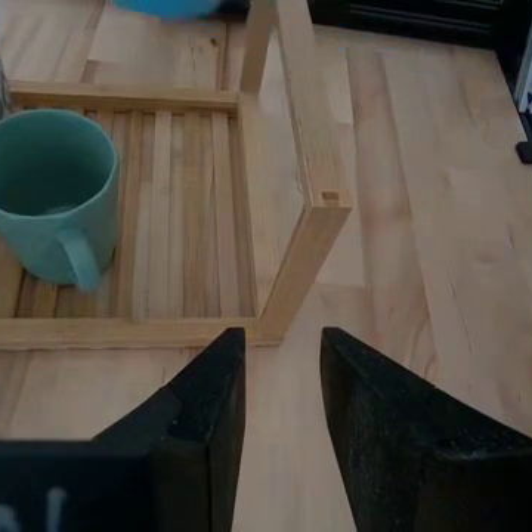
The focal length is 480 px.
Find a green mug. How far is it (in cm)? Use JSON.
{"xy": [45, 186], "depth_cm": 35.3}
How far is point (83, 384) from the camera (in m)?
0.33
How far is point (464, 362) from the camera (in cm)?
37.2
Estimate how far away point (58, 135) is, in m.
0.32
